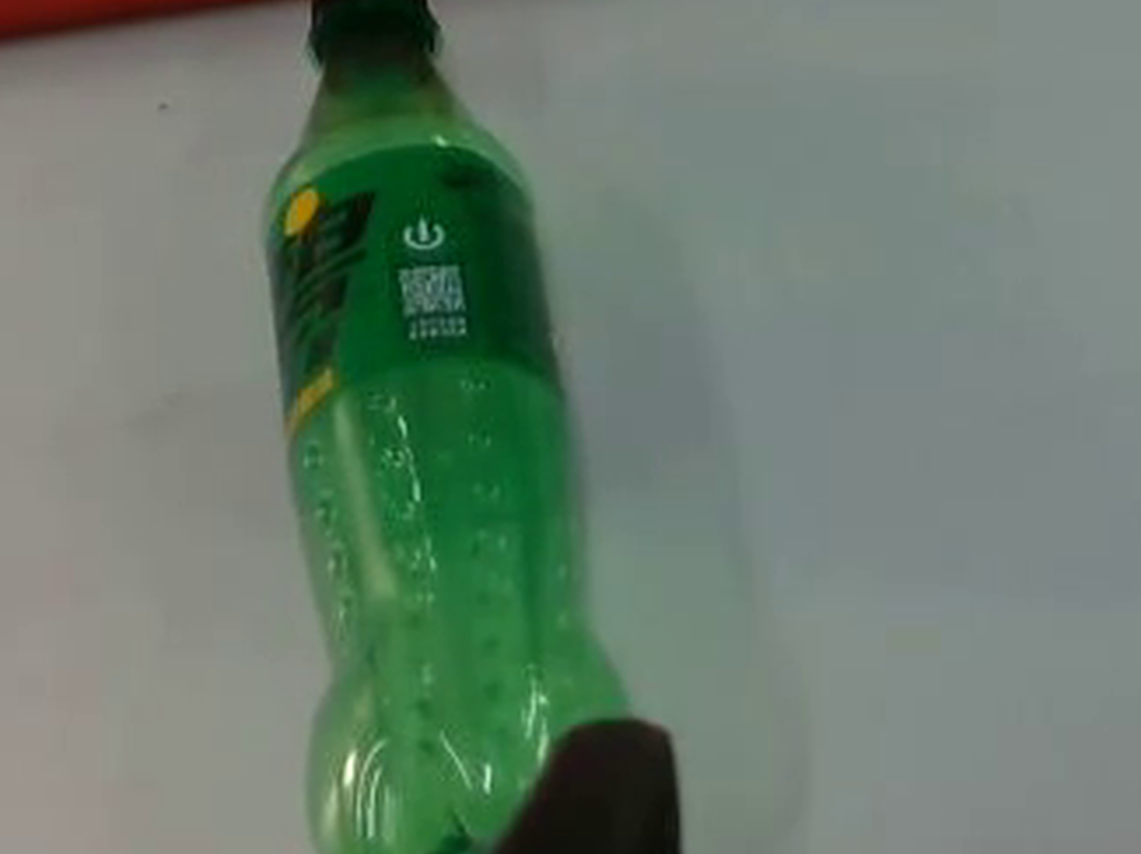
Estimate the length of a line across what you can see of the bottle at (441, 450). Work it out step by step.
Actual size ≈ 5.4 cm
Edge pixels: (293, 462), (566, 441)
Size in pixels = √((566 − 293)² + (462 − 441)²) = 274 px
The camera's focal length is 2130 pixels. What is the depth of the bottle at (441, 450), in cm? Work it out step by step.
Distance = focal length × actual size / size in pixels = 2130 × 5.4 / 274 = 42.0 cm
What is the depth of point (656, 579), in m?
0.458
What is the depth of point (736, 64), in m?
0.555
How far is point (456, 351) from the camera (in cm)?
42.2
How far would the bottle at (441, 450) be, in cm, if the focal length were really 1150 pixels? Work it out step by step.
Distance = focal length × actual size / size in pixels = 1150 × 5.4 / 274 = 22.7 cm
